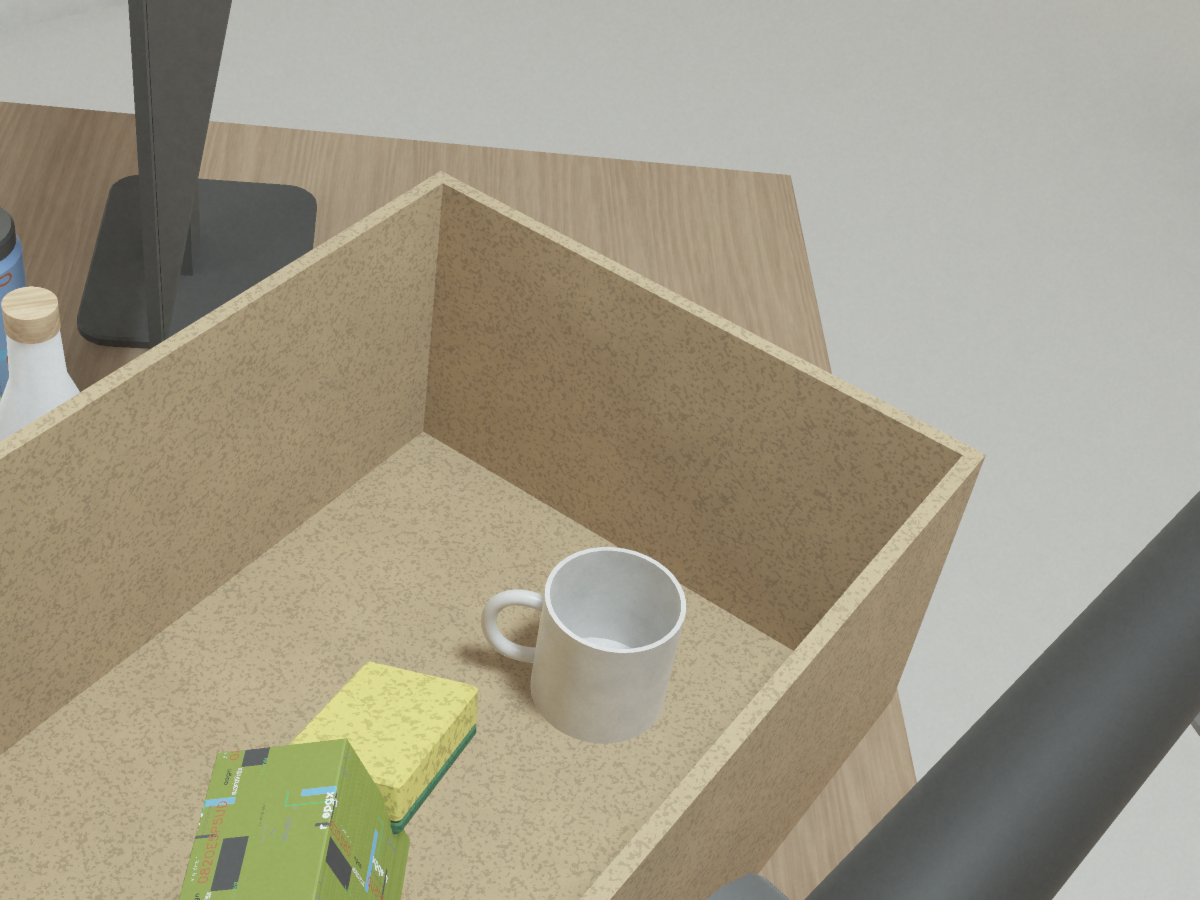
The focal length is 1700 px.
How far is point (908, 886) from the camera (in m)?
0.467
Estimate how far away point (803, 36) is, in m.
3.772
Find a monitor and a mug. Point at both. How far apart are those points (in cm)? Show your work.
Monitor: at (170, 155), depth: about 107.6 cm
Mug: at (604, 615), depth: about 110.2 cm
Difference across the image: about 40.2 cm
Depth difference = 110.2 - 107.6 = 2.6 cm
Straight-line distance = sqrt(difference across the image^2 + depth difference^2) = sqrt(40.2^2 + 2.6^2) = 40.3 cm
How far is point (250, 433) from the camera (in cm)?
105.4
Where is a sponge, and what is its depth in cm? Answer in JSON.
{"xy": [399, 731], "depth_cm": 81.4}
